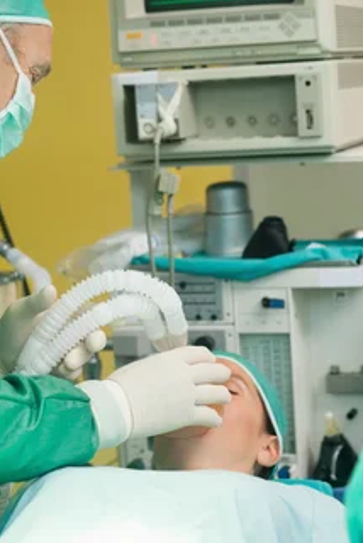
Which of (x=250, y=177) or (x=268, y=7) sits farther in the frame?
(x=250, y=177)

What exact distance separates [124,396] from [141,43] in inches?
47.6

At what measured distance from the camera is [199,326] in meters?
2.77

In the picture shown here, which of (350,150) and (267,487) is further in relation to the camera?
(350,150)

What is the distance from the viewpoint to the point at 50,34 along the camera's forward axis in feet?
6.31

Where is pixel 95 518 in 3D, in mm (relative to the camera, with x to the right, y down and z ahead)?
(-121, 348, 1640)

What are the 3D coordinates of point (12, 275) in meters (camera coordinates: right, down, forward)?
(-0.49, 0.01, 3.34)

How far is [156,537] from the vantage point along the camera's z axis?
5.26ft

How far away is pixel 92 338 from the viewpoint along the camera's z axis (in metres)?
1.91

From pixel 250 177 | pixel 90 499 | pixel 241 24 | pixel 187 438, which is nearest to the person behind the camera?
pixel 90 499

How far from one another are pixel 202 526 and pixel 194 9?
4.71 ft

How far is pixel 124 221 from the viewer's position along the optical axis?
461cm

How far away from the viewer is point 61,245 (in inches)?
185

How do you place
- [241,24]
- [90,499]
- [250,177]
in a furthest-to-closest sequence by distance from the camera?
[250,177]
[241,24]
[90,499]

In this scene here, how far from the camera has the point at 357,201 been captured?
174 inches

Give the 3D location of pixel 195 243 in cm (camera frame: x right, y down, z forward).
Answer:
(4, -7, 293)

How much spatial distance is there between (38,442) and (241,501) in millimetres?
334

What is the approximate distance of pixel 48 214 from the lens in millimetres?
4714

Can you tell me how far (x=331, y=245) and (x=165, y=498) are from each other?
1247 mm

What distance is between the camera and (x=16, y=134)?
6.32 ft

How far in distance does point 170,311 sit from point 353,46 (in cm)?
119

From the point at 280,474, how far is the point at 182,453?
55 cm

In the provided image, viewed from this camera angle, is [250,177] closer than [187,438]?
No
